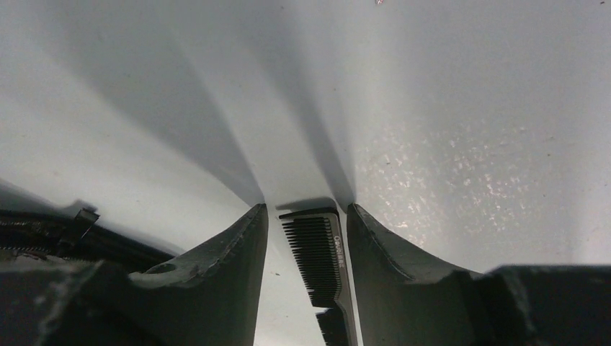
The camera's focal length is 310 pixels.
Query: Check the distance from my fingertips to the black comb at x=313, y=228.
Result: 1.2 cm
